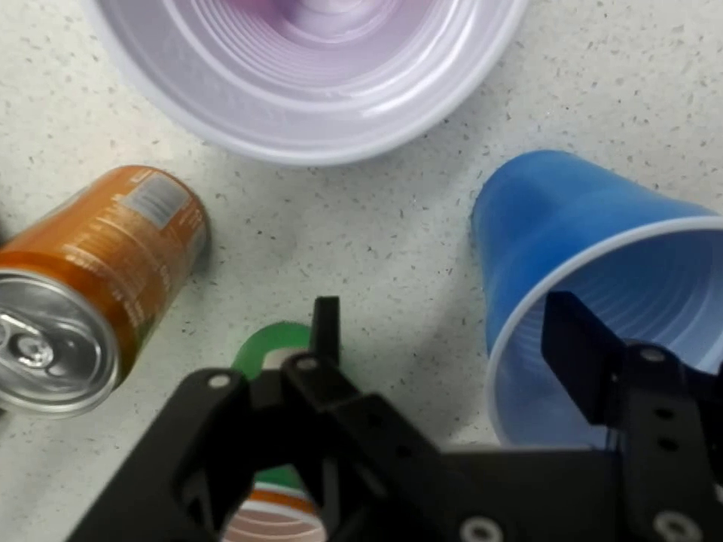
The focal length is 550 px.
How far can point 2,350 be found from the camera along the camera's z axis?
0.531ft

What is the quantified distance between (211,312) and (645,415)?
221 mm

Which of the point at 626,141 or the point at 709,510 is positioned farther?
the point at 626,141

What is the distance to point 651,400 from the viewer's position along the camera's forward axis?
4.00 inches

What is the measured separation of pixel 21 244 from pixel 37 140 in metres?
0.099

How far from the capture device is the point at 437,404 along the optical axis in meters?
0.305

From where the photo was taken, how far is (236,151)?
0.118m

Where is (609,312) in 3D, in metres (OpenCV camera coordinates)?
(0.085, 0.014, 0.194)

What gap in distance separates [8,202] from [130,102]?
7.9 centimetres

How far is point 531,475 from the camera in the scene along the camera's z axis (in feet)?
0.301

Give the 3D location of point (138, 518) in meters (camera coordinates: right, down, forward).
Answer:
(-0.033, 0.036, 0.080)

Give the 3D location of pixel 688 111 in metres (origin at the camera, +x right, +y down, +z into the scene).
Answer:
(0.136, -0.067, 0.235)

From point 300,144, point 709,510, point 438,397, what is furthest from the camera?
point 438,397

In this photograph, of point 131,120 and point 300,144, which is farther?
point 131,120

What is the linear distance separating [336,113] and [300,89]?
0.013 metres

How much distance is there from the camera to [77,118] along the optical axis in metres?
0.233

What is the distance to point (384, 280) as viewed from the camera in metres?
0.270

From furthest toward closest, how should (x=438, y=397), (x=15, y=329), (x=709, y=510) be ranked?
1. (x=438, y=397)
2. (x=15, y=329)
3. (x=709, y=510)

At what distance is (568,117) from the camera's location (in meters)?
0.236

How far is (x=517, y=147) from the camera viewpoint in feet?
0.792

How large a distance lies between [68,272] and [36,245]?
1.4cm
